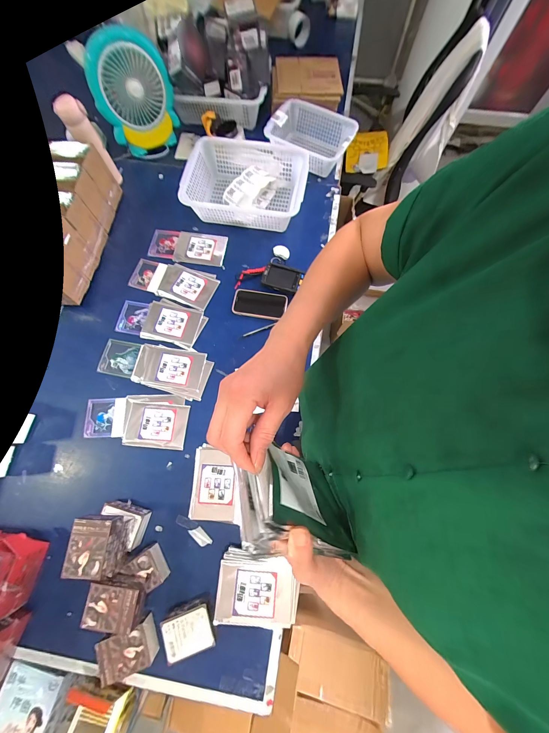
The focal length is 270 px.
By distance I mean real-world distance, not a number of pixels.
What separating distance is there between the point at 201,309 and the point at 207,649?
2.530 ft

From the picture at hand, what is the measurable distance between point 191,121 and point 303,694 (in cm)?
201.5

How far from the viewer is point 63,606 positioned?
0.585 m

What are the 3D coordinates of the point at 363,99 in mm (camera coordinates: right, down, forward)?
(594, -1781, 1790)

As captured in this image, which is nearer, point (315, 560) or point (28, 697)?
point (315, 560)

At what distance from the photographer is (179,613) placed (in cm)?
54.5

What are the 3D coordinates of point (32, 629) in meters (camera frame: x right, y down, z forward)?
(-0.515, 0.560, 0.571)

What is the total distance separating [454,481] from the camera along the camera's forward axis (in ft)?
0.565

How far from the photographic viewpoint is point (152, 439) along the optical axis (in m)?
0.680

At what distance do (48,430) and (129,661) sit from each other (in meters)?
0.540

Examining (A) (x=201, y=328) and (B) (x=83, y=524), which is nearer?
(B) (x=83, y=524)

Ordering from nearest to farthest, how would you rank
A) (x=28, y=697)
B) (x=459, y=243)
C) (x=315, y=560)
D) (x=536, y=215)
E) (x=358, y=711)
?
(x=536, y=215)
(x=459, y=243)
(x=315, y=560)
(x=28, y=697)
(x=358, y=711)

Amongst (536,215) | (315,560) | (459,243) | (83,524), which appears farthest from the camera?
(83,524)

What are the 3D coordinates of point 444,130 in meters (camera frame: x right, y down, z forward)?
(0.675, -0.933, 1.063)

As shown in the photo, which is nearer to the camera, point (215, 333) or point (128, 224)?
point (215, 333)

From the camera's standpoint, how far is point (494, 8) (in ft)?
3.143

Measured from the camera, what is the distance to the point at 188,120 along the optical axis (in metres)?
0.988

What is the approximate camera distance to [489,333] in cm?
17.0

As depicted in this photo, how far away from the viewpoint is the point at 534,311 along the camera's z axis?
0.502 ft

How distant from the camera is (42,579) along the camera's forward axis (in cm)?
59.9

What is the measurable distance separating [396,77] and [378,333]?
2.503 m

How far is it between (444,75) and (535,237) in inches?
49.68

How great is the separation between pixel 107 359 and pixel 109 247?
1.362 feet
